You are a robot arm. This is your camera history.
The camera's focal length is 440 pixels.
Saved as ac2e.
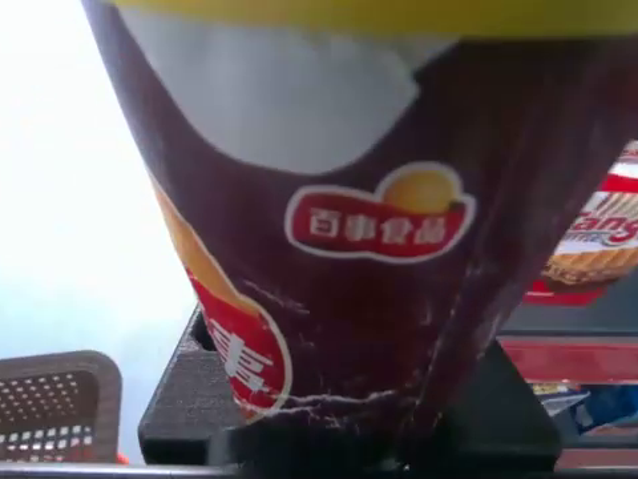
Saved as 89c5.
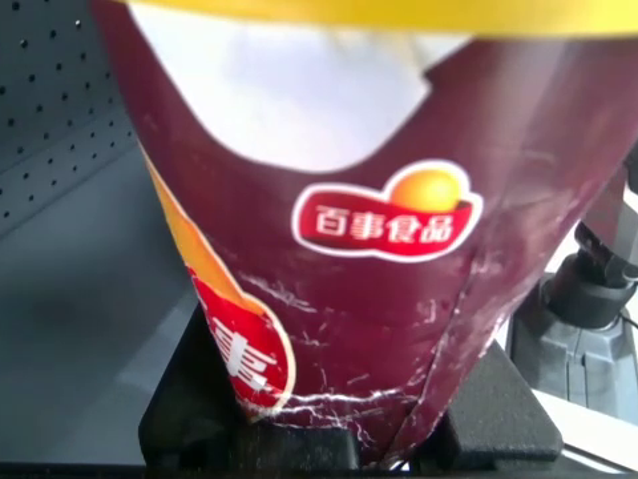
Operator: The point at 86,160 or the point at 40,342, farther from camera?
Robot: point at 86,160
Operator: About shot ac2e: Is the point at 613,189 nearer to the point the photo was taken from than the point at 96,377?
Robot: Yes
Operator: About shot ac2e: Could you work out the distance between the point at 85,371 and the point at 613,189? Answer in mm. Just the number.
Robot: 408
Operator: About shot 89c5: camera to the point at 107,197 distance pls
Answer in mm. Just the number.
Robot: 397
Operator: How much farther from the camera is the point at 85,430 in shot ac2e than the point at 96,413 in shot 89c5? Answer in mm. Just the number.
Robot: 111
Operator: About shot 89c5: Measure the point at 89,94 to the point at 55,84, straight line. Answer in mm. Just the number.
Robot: 42
